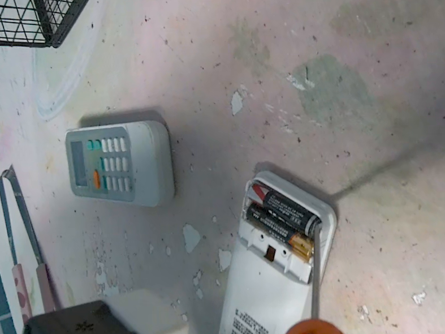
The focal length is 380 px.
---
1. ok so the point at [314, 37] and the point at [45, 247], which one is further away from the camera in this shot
The point at [45, 247]
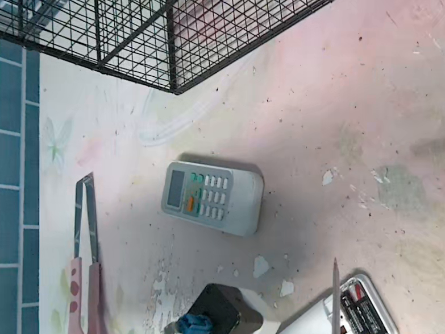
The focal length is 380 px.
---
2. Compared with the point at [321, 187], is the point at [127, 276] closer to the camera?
No
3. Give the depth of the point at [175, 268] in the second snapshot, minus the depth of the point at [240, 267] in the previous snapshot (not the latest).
226 millimetres
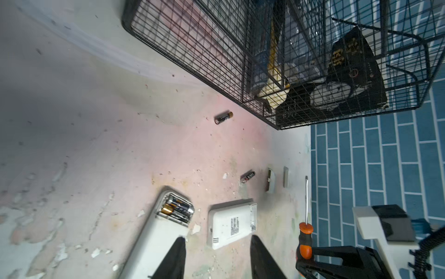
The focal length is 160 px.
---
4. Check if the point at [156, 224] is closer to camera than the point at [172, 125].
Yes
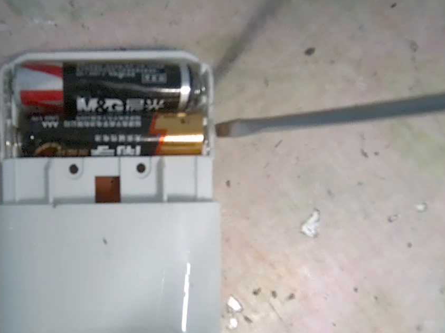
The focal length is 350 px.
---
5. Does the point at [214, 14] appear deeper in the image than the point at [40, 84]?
Yes
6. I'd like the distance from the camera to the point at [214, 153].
Around 98 millimetres
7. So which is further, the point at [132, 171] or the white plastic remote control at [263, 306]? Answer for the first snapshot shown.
The point at [132, 171]
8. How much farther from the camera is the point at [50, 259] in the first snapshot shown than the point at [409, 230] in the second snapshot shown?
247 millimetres
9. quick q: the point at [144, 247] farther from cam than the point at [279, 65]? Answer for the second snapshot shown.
Yes
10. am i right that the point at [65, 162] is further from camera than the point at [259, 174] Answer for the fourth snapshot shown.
No
